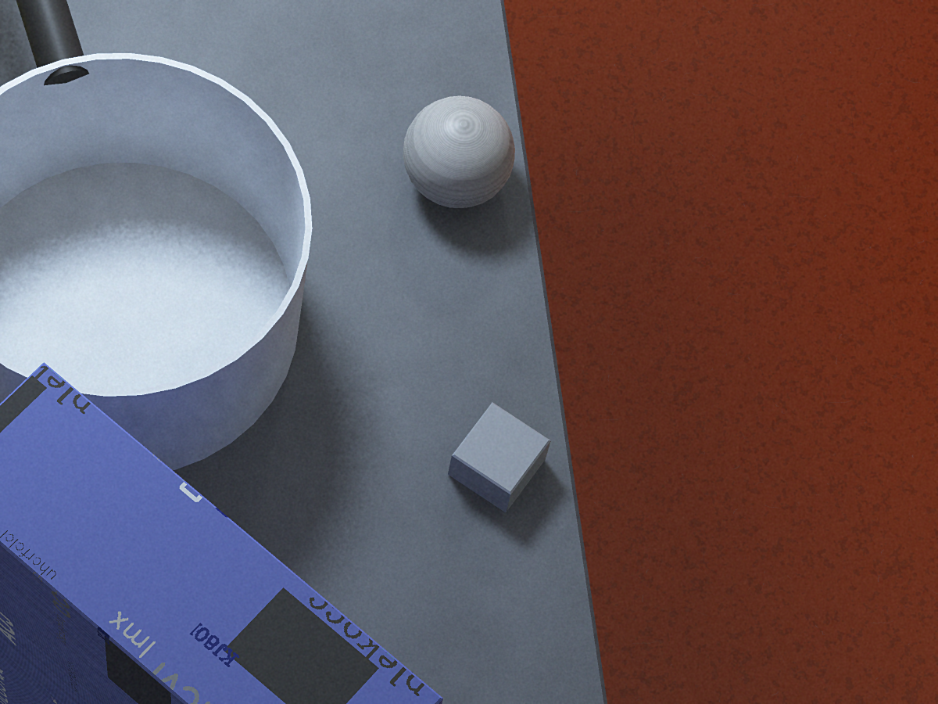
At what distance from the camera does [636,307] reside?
2275 millimetres

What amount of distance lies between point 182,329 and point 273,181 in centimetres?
8.4

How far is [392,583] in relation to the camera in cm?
126.9

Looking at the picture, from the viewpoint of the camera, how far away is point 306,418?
130.0cm

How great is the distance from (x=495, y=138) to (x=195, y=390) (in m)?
0.21

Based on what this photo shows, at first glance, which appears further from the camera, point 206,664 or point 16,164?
point 16,164

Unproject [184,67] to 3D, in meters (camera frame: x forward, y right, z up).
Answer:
(1.264, -0.128, 0.128)

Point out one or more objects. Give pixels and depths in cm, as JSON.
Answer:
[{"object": "block", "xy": [499, 457], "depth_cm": 127.4}]

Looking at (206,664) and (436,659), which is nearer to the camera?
(206,664)

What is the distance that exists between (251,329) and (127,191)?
0.09 metres

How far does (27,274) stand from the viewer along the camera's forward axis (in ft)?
4.31

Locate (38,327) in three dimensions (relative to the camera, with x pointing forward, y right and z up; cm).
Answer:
(130.3, -20.0, 1.1)

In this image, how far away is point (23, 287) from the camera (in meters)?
1.31

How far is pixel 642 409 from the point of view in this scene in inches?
88.06

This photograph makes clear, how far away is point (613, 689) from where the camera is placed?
84.00 inches

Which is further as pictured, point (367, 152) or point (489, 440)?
point (367, 152)

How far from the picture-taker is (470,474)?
1277 millimetres

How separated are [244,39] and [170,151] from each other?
8.5 cm
